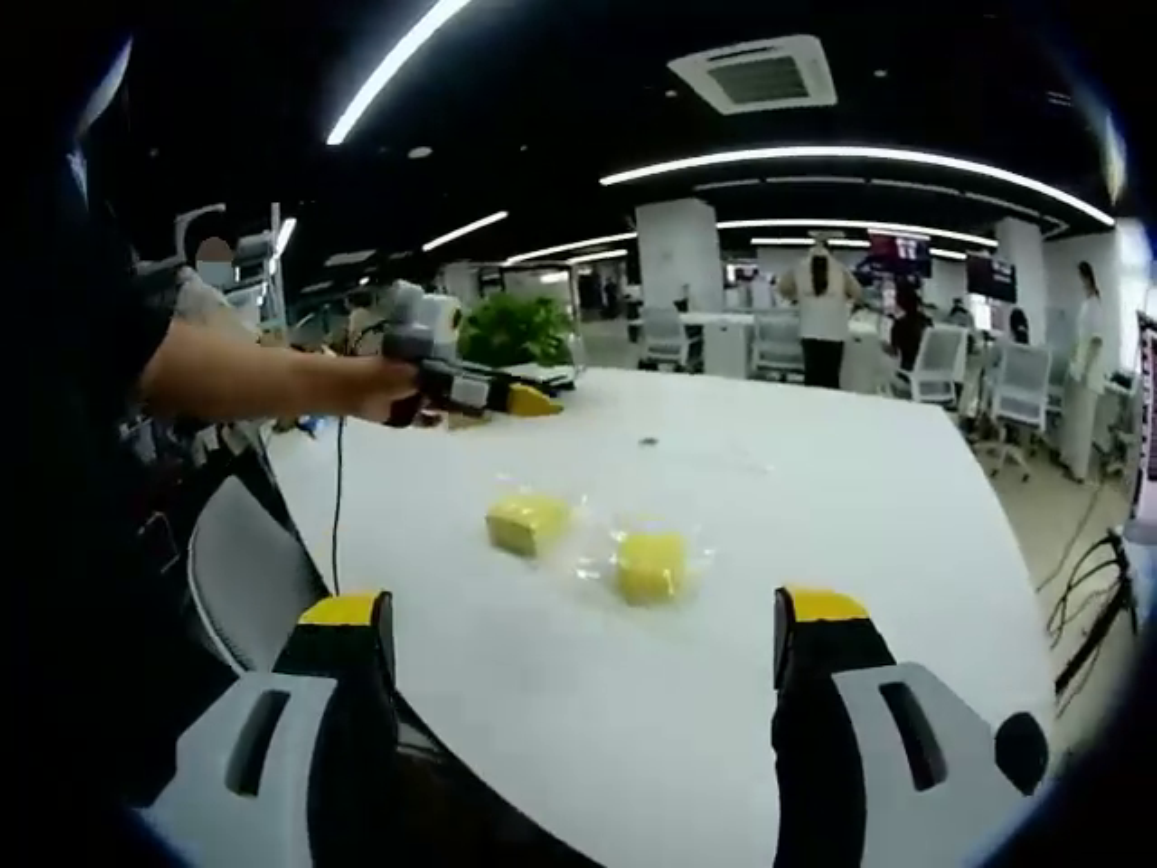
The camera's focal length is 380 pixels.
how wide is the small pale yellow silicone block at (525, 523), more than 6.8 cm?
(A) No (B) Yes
(B) Yes

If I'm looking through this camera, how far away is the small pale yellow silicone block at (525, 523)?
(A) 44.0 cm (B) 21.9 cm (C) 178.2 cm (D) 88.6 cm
(A) 44.0 cm

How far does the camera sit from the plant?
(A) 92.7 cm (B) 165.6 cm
(A) 92.7 cm

